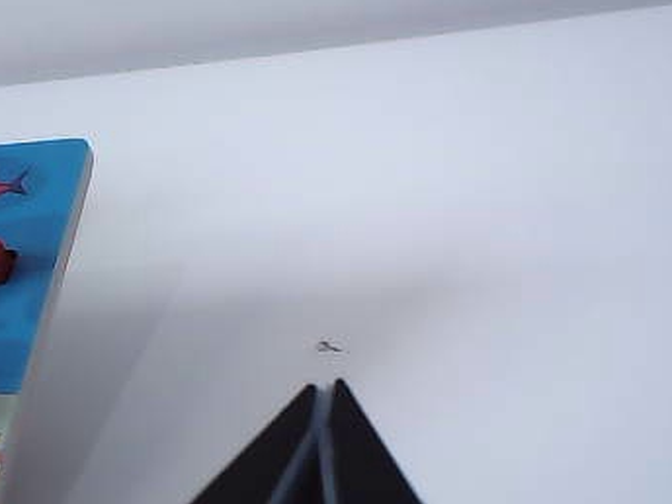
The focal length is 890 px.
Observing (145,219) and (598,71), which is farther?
(598,71)

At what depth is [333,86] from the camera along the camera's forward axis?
1.630 ft

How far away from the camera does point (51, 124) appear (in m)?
0.519

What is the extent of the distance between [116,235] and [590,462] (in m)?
0.233

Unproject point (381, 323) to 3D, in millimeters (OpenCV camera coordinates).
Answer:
(16, 25, 307)

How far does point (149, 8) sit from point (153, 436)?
1.210 ft

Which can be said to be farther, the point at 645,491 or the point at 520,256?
the point at 520,256

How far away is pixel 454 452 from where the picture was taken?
252 mm

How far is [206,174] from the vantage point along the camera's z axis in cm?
42.9

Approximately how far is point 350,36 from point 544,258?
292 mm

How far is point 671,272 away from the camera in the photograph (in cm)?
30.6

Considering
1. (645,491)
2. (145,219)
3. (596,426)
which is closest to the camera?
(645,491)

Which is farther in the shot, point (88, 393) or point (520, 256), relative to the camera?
point (520, 256)

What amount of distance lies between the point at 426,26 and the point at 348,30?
50mm

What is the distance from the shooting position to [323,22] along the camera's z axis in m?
0.567

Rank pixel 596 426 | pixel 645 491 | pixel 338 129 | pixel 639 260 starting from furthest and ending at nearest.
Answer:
pixel 338 129 > pixel 639 260 > pixel 596 426 > pixel 645 491

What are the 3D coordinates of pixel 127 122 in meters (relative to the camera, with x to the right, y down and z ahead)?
(-0.116, -0.072, 0.501)

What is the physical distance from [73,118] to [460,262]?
286 millimetres

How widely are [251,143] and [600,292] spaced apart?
0.212 meters

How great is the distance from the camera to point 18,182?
295 mm

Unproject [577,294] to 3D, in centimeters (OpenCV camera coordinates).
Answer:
(8.3, 1.5, 30.4)

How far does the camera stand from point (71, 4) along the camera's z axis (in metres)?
0.576

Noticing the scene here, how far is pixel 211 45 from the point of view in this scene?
58.5cm
